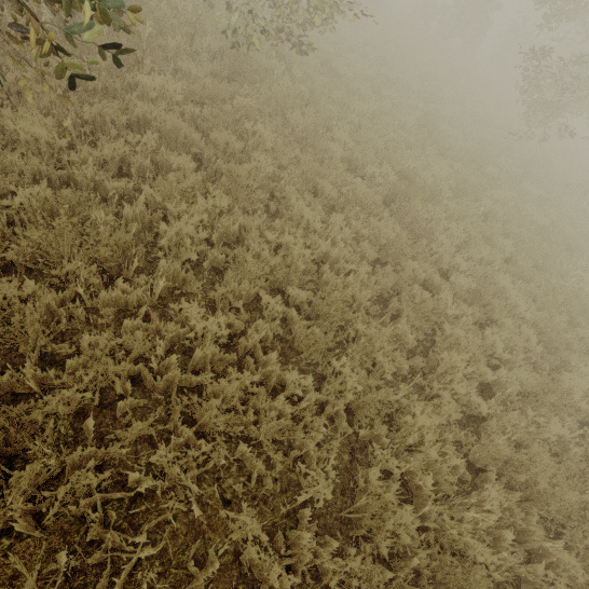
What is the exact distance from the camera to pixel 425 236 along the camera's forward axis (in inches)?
282

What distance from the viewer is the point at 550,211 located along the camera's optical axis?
10.6m

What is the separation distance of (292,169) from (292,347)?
11.2 feet

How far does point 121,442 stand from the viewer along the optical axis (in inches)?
111

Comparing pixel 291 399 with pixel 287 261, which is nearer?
pixel 291 399

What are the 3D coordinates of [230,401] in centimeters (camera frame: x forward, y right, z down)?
(344, -64, 108)

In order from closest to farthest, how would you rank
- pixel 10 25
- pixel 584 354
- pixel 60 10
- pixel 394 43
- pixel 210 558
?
pixel 210 558 → pixel 10 25 → pixel 60 10 → pixel 584 354 → pixel 394 43

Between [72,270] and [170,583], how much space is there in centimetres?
297

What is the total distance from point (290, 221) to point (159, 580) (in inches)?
178

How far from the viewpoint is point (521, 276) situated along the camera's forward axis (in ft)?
24.4

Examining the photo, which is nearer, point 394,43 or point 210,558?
point 210,558

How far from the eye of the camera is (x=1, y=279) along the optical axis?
11.4 ft

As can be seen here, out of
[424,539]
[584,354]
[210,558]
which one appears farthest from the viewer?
[584,354]

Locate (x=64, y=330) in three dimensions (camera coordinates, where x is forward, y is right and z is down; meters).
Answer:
(3.44, -2.23, 0.36)

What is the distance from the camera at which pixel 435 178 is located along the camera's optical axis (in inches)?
370

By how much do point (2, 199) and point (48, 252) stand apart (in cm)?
93

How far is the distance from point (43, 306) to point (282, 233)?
3.23 m

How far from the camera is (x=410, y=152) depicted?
32.5 feet

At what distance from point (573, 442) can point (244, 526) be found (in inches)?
200

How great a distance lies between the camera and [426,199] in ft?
26.8

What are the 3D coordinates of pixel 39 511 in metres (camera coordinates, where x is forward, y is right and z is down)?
(2.63, -1.93, 1.65)

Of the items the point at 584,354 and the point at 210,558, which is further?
the point at 584,354

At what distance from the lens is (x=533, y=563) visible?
373cm
